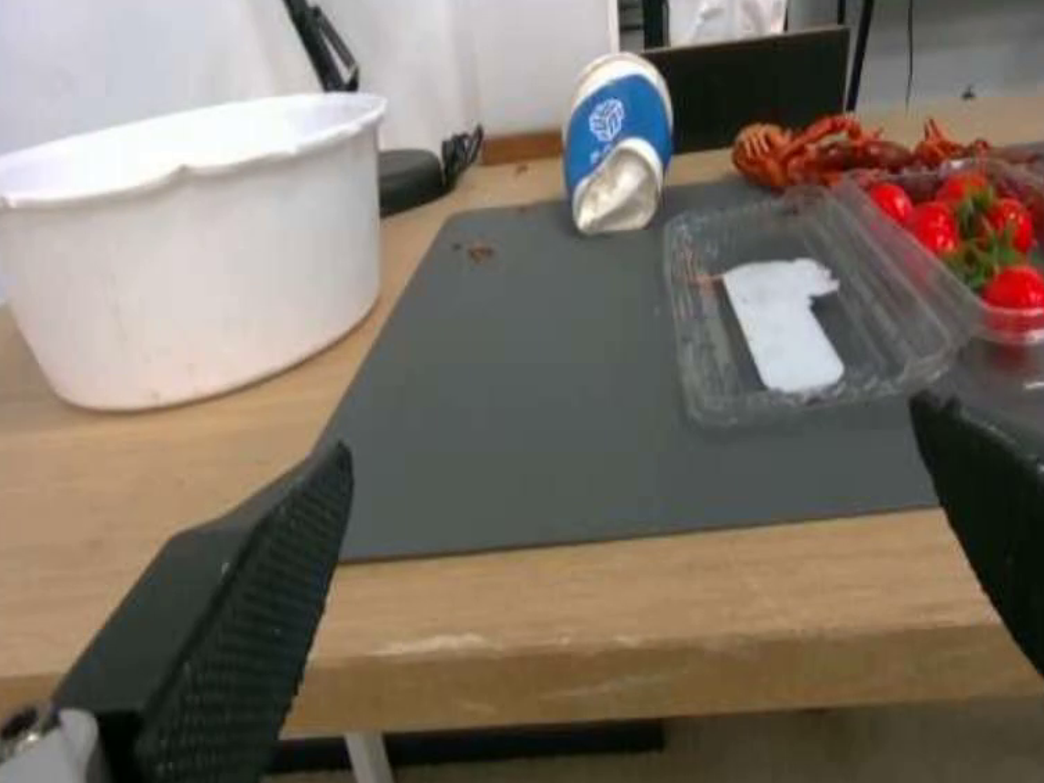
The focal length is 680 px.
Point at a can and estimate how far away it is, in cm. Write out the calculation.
Position in the image: (620, 122)
Edges: (563, 143), (671, 143)
Span in the image = 671 - 563 = 108 px
Physical span ≈ 8.4 cm
Depth = focal length · physical span / span in the image = 680 · 8.4 / 108 = 52.9 cm
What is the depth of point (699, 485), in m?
0.240
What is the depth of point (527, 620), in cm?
20.0
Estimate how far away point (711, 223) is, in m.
0.432
